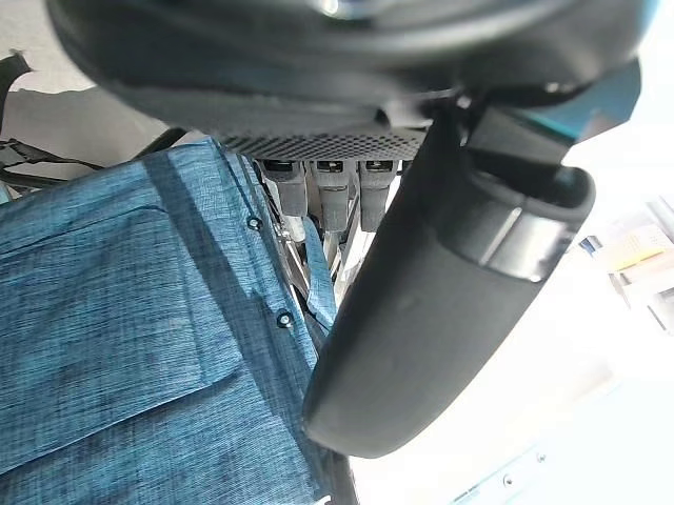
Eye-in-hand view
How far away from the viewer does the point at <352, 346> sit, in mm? It's about 73 mm away.
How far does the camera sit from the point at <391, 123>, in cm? Roughly 6.3 cm.
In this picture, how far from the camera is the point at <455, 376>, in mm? Maybe 73 mm.
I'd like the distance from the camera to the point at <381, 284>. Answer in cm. I'd say 6.7 cm.
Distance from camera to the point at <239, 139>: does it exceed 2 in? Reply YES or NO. YES.
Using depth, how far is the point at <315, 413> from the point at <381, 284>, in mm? It comes to 43 mm.
